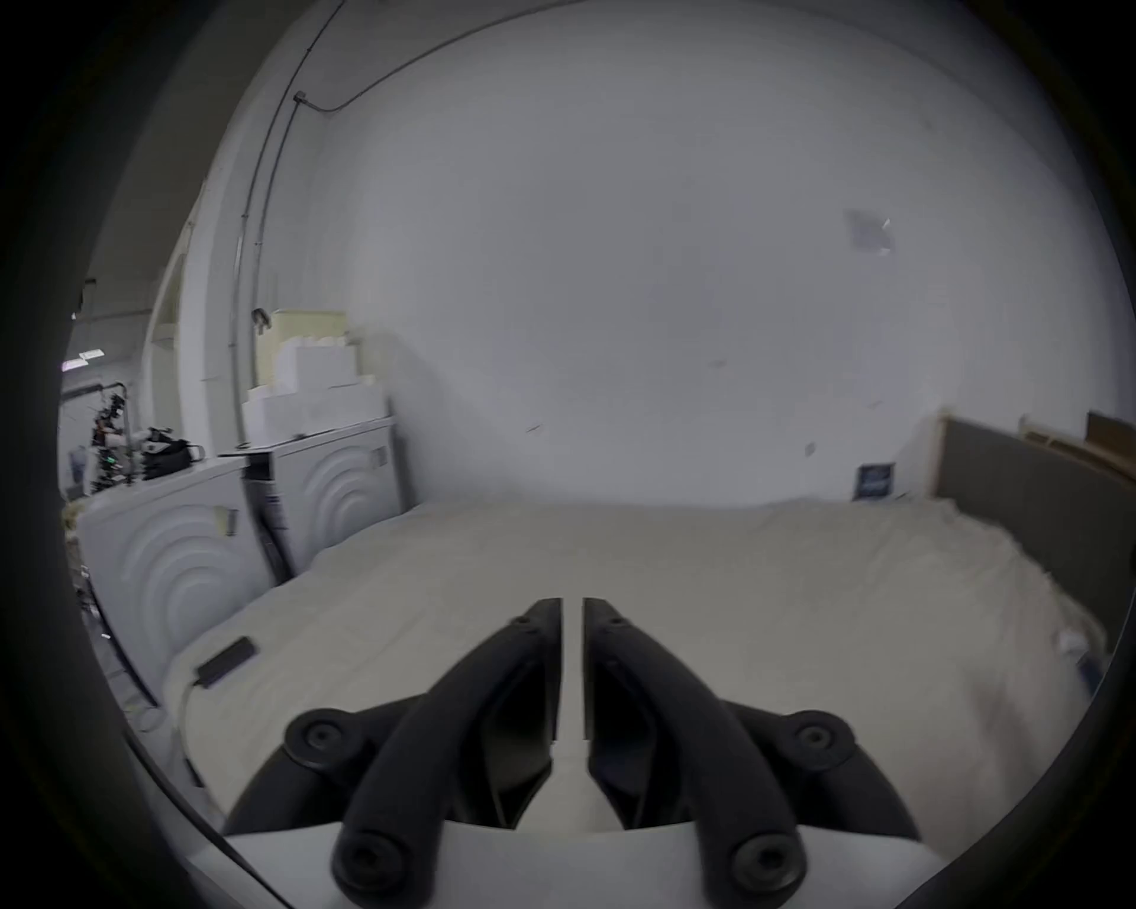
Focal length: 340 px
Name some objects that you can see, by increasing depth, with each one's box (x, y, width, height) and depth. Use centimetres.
white foam box: [242, 376, 147, 71]; 77.5 cm
white foam box: [273, 337, 85, 55]; 84.2 cm
white washing machine: [233, 418, 170, 156]; 85.3 cm

